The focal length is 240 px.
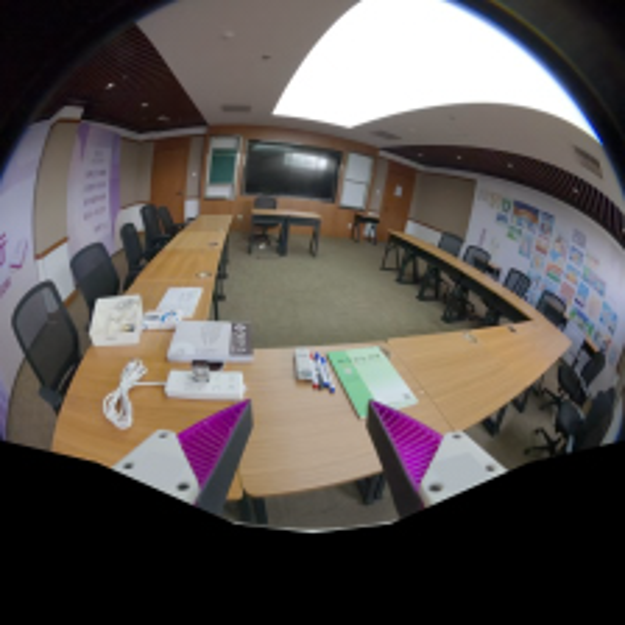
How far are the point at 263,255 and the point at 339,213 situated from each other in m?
2.860

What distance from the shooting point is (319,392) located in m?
0.681

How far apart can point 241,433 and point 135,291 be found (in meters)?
1.237

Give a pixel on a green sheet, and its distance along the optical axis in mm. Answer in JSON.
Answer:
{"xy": [369, 380], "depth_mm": 736}

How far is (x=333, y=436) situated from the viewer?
551 mm

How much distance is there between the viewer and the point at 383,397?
67.7 centimetres

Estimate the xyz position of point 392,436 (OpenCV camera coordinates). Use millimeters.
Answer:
(38, 60, 102)

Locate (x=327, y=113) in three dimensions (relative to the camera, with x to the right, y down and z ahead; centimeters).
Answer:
(24.3, -323.5, 297.1)

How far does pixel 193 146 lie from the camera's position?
4124 millimetres

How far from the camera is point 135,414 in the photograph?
1.527ft

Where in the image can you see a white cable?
[124, 389]

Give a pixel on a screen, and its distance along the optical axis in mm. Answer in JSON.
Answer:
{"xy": [291, 168], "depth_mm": 4965}

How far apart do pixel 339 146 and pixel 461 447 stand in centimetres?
633.1

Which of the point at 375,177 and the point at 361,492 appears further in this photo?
the point at 375,177

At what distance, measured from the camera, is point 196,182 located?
182.03 inches

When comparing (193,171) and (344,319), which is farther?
(193,171)

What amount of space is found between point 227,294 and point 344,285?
62.55 inches

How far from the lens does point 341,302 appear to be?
291.6 centimetres

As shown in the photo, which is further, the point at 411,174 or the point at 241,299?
the point at 411,174

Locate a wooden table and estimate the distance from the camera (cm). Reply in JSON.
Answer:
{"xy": [294, 433], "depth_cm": 54.4}

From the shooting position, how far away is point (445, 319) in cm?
292.7
